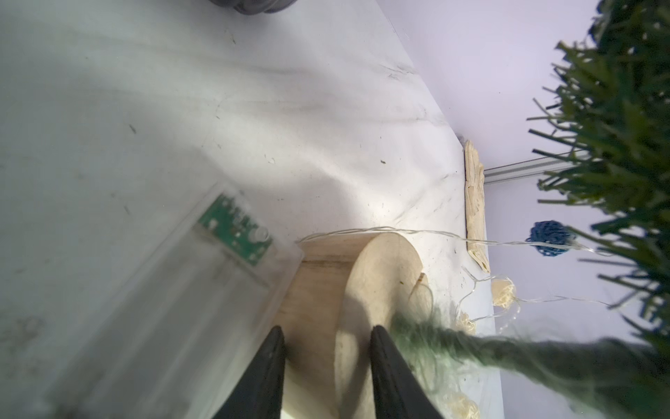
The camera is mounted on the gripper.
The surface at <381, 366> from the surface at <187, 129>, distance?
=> about 4.4 inches
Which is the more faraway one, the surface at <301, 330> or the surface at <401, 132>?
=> the surface at <401, 132>
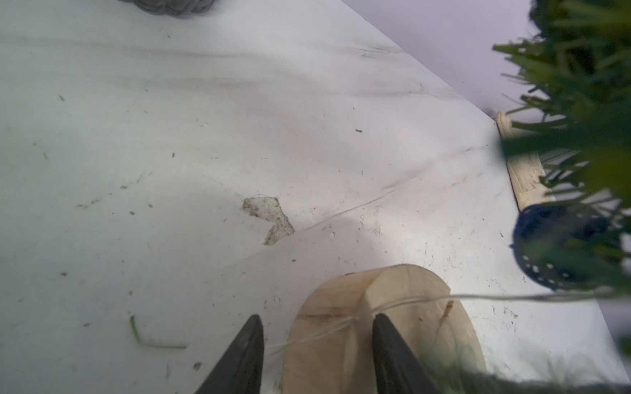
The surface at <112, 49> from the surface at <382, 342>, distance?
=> about 7.3 inches
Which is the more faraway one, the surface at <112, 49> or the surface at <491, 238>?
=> the surface at <491, 238>
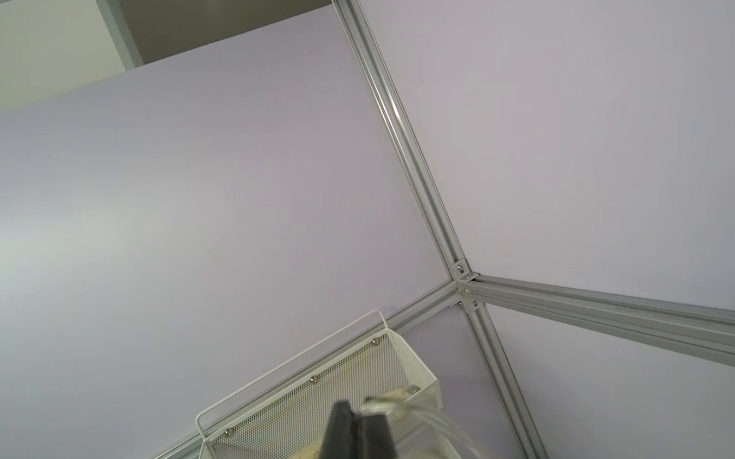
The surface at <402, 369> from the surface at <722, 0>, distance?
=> about 21.5 inches
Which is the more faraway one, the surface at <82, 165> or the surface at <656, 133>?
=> the surface at <82, 165>
